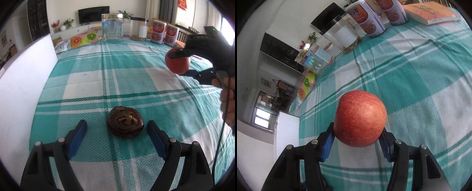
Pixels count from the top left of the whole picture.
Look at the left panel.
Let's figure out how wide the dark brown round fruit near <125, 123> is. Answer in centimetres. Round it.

5 centimetres.

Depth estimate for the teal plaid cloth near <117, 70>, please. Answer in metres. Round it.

0.19 metres.

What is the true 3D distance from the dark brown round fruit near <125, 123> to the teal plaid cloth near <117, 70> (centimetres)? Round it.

13 centimetres.

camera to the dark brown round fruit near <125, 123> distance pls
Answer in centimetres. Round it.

10 centimetres.

